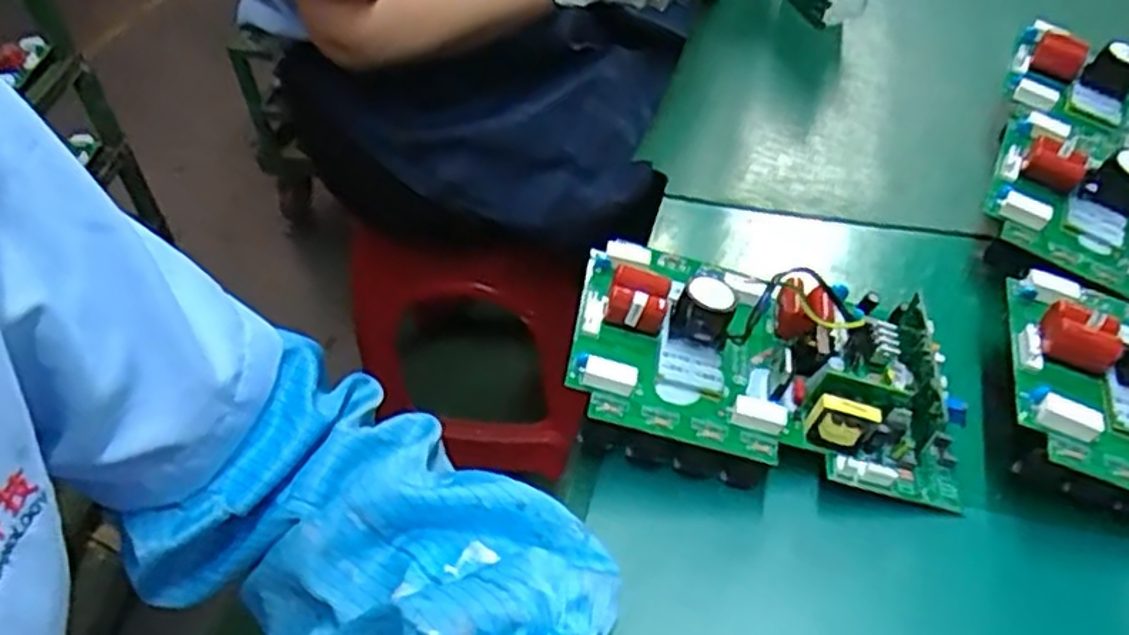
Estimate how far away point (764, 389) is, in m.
0.362
